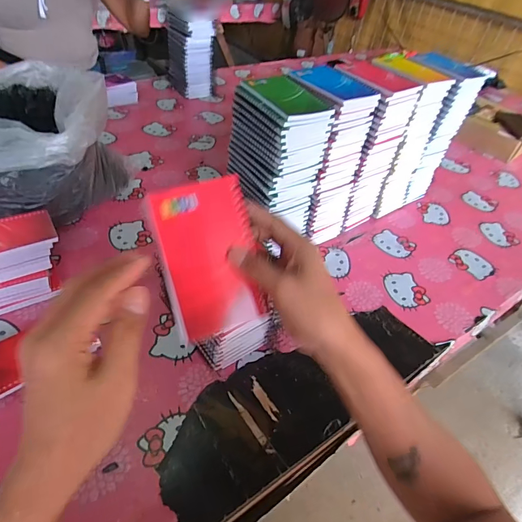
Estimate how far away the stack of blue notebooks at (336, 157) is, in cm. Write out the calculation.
Edges: (318, 65), (336, 236)
True size ≈ 31.0 cm
Size in pixels = sqrt((336 - 318)^2 + (236 - 65)^2) = 172 px
Focal length ≈ 380 px
Distance from the camera = focal length * true size / size in pixels = 380 * 31.0 / 172 = 68.5 cm
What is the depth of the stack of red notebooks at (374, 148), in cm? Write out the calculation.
Edges: (355, 60), (362, 223)
True size ≈ 31.3 cm
Size in pixels = sqrt((362 - 355)^2 + (223 - 60)^2) = 163 px
Distance from the camera = focal length * true size / size in pixels = 380 * 31.3 / 163 = 73.0 cm
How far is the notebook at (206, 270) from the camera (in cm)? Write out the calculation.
Edges: (189, 183), (226, 330)
True size ≈ 13.5 cm
Size in pixels = sqrt((226 - 189)^2 + (330 - 183)^2) = 152 px
Distance from the camera = focal length * true size / size in pixels = 380 * 13.5 / 152 = 33.8 cm
